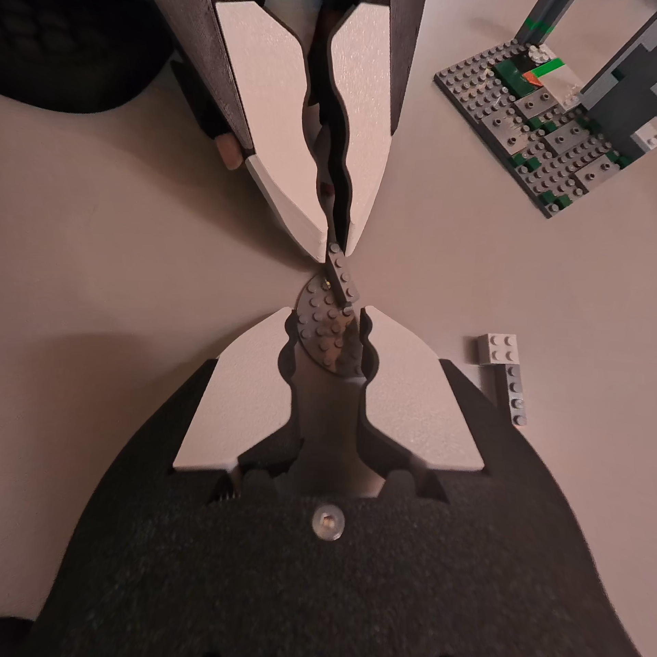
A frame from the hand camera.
<question>Tell me how far into the scene the surface at (320, 404) sits, measured from the camera. No need to be exact. Say it as you would aloud.</question>
<answer>fourteen centimetres</answer>
<question>How far off is the surface at (597, 19) from whoever took this picture? No need to be exact. Say it as you would aloud.</question>
<answer>twenty-three centimetres</answer>
<question>Of the surface at (488, 352) and the surface at (528, 145), which lies nearer to the camera?</question>
<answer>the surface at (488, 352)</answer>
<question>how far is it the surface at (594, 357) to the surface at (161, 56)
No need to be exact. Say it as you would aloud.</question>
<answer>thirty-two centimetres</answer>
<question>i need the depth for the surface at (10, 38)
No need to be exact. Say it as you would aloud.</question>
<answer>fourteen centimetres</answer>
<question>Estimate the true distance between the surface at (10, 38) and the surface at (597, 19). No need to be exact. Say it as you would aloud.</question>
<answer>forty-one centimetres</answer>
